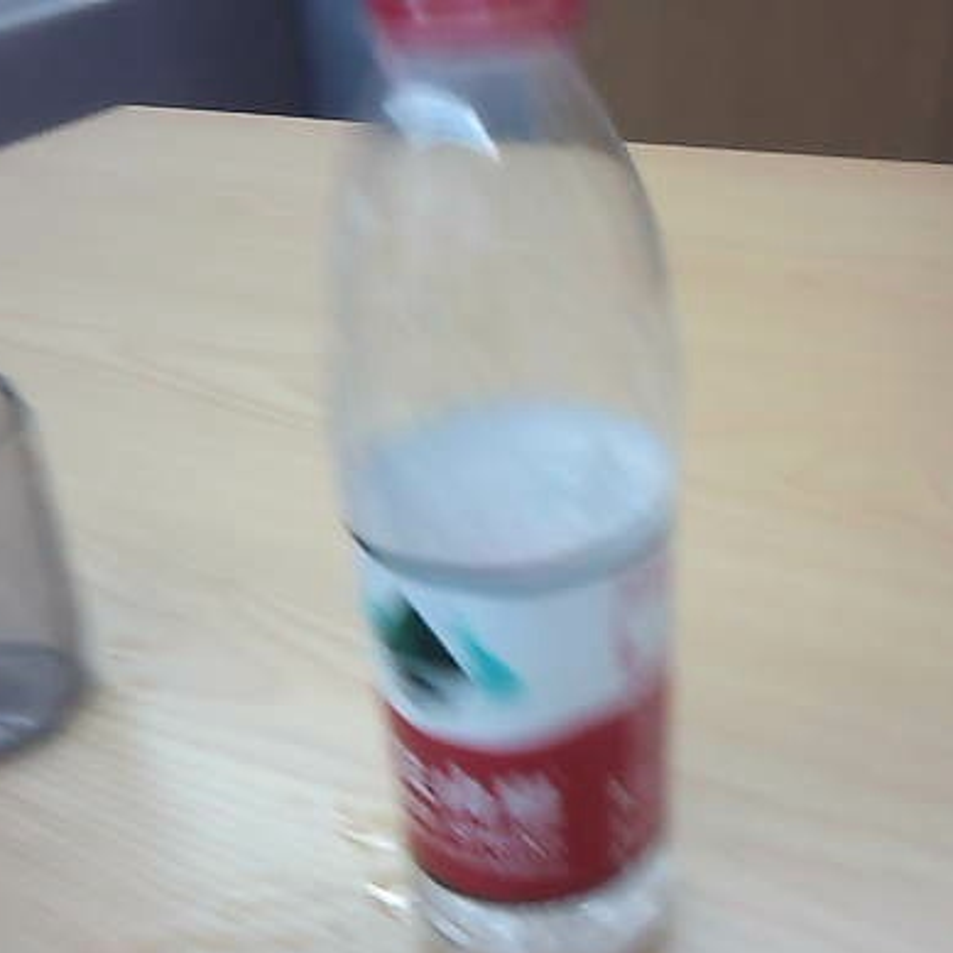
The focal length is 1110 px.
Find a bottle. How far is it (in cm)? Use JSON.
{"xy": [505, 349], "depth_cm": 17.6}
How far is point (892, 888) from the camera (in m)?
0.286
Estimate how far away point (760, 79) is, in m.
1.381
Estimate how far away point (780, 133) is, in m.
1.405
